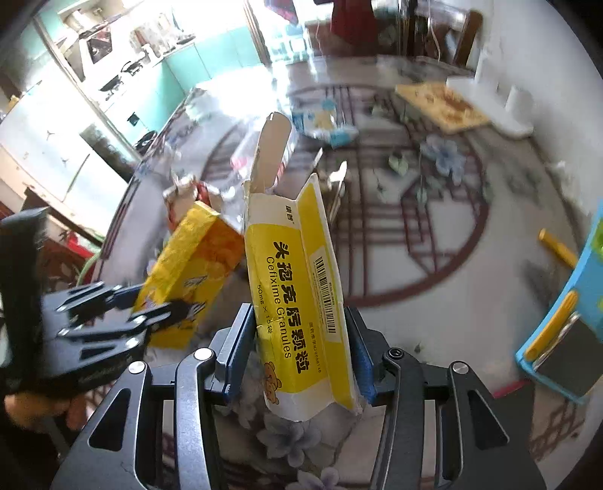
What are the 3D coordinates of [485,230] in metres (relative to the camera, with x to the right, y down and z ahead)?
(0.224, -0.020, 0.208)

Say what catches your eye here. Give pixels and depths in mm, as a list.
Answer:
- blue-and-white packet (323, 124): 309 mm

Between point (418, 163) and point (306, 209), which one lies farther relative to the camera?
point (418, 163)

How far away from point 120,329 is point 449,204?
1.103 ft

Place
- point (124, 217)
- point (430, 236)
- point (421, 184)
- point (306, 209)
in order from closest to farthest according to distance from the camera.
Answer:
1. point (306, 209)
2. point (430, 236)
3. point (421, 184)
4. point (124, 217)

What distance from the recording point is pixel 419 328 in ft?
0.616

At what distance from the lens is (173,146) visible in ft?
1.354

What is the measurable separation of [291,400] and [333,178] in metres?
0.230

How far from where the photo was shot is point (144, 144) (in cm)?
155.9

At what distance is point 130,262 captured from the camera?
0.301 meters

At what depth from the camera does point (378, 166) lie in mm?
276

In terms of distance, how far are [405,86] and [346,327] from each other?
0.475 meters

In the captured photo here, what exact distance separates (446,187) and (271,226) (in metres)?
0.247

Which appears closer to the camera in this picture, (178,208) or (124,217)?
(178,208)

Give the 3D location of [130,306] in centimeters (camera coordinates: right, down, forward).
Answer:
(-15.2, 5.4, 16.5)

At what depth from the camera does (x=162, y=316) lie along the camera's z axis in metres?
0.146

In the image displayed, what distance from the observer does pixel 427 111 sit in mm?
303

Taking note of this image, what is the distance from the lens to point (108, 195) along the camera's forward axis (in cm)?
135.3
